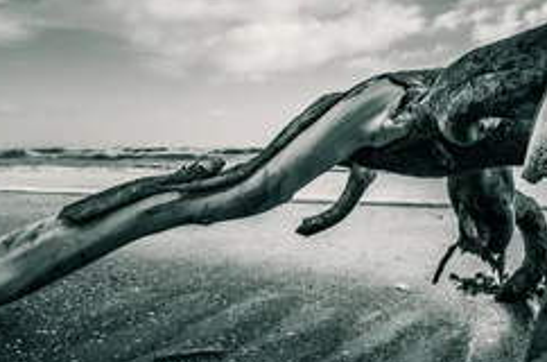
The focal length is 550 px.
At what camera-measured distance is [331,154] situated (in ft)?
9.36

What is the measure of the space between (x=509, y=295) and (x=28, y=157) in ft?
103

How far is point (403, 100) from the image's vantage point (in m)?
2.69

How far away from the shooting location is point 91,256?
10.4 feet

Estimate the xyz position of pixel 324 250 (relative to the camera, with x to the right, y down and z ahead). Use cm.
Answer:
(58, 78, 654)

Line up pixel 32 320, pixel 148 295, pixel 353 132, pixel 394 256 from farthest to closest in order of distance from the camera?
pixel 394 256
pixel 148 295
pixel 32 320
pixel 353 132

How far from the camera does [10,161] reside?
28276 millimetres

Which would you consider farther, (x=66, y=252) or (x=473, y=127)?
(x=66, y=252)

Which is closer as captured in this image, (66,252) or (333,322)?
(66,252)

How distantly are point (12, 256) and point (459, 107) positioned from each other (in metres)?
2.65

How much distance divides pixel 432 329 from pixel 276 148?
67.8 inches

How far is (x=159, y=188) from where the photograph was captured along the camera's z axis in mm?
3087

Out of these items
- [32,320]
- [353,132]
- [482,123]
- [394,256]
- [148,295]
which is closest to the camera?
[482,123]

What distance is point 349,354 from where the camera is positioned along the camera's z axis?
129 inches

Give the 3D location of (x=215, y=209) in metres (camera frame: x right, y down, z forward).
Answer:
(-0.31, 0.14, 2.98)

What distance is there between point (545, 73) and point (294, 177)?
128cm

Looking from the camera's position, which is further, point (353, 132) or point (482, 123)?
point (353, 132)

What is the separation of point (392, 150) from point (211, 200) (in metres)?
0.99

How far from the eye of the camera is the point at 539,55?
2103 millimetres

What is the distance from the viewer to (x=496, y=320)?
12.9ft

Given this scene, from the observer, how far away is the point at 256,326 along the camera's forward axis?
12.2ft

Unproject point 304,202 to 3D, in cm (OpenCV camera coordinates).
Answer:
(60, 40, 1125)

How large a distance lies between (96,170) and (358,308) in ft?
68.4
